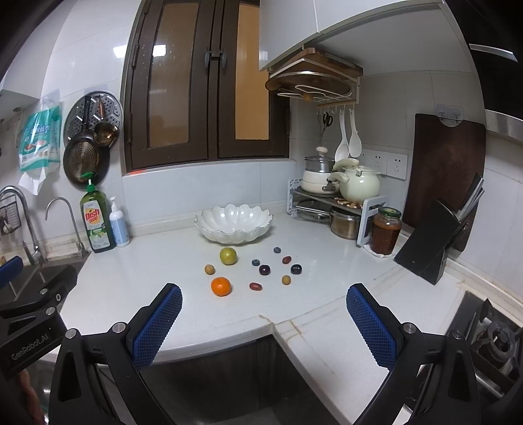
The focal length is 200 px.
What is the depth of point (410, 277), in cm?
46.7
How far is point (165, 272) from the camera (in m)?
0.509
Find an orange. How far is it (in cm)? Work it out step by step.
Location: (220, 285)
Opposite edges: (210, 286), (231, 286)
Apparent size = 231 - 210 = 21 px
Physical size ≈ 4.7 cm
Distance = focal length × physical size / apparent size = 200 × 4.7 / 21 = 44.8 cm
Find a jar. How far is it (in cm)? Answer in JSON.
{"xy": [385, 222], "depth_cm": 55.5}
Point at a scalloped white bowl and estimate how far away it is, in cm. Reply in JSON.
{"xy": [233, 225], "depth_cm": 80.9}
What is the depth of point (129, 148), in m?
0.654
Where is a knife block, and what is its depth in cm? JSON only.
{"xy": [424, 253], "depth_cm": 44.7}
